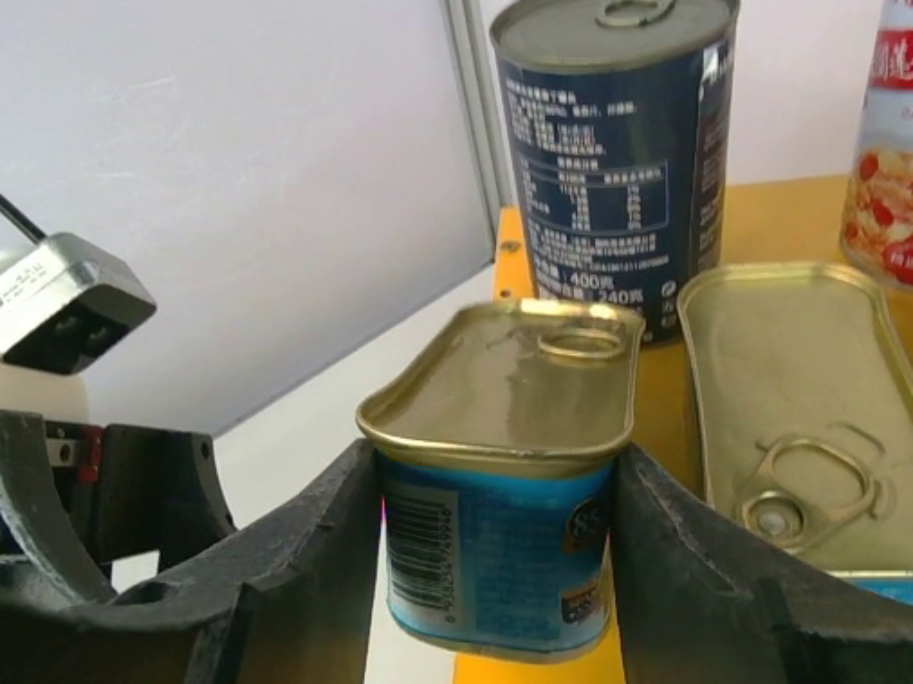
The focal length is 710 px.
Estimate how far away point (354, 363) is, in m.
0.82
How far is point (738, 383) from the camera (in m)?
0.18
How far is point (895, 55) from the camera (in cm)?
22.1
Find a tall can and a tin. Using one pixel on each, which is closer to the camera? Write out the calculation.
Tall can: pixel (616, 64), depth ≈ 18.8 cm
Tin: pixel (498, 434), depth ≈ 13.0 cm
Depths: 13.0 < 18.8
Closer to the camera: tin
